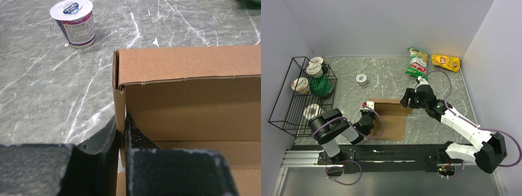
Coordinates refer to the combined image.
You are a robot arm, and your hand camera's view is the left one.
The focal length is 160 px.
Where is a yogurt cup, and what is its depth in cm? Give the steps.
Pixel: (75, 22)
Edges: (58, 25), (93, 22)
Span in the image = √((93 - 58)² + (25 - 22)²) = 35 px
Real span ≈ 5.9 cm
Distance = focal length · real span / span in the image = 160 · 5.9 / 35 = 27.0 cm
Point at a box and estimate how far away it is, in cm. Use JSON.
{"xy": [187, 102], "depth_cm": 13.2}
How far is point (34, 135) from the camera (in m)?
0.213
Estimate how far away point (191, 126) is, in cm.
16.1
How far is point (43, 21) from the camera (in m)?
0.372
